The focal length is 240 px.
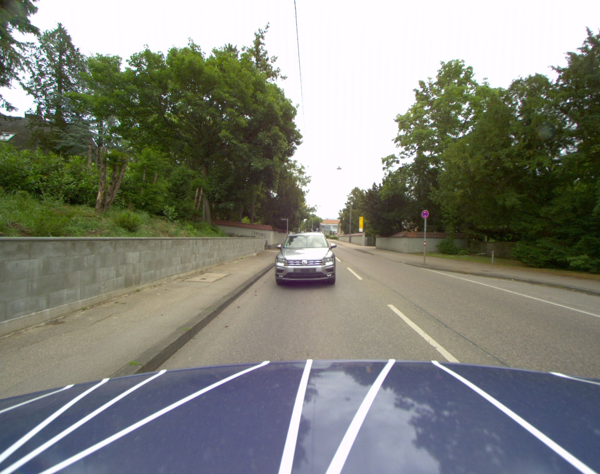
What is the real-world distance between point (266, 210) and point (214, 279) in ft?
58.6

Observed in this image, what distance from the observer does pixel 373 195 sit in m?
26.2

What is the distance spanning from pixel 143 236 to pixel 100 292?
11.2 feet

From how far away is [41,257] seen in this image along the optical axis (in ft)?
12.1

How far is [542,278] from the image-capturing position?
31.2 ft

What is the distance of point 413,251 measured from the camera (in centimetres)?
2173

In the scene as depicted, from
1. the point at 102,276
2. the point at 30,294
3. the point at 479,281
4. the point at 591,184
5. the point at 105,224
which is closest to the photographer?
the point at 30,294

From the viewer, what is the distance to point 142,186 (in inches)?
395

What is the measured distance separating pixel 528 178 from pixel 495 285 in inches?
275

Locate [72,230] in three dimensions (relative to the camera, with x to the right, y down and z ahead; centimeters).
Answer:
(-560, -16, 629)

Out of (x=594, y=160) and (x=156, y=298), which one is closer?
(x=156, y=298)

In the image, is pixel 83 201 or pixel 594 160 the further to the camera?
pixel 594 160

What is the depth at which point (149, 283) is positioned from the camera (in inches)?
241

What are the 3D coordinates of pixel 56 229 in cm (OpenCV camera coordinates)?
(-539, -17, 566)

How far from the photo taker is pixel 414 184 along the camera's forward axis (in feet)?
71.0

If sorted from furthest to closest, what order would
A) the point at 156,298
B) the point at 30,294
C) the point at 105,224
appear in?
the point at 105,224 → the point at 156,298 → the point at 30,294

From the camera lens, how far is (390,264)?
14041 mm

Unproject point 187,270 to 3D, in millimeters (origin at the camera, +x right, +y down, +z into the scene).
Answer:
(-3567, 1055, 7961)

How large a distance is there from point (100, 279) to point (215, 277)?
425cm

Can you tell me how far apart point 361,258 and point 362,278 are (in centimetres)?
877

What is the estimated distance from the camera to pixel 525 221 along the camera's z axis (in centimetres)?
1217

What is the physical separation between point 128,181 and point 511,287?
14.7 meters

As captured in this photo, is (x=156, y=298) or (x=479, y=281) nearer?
(x=156, y=298)
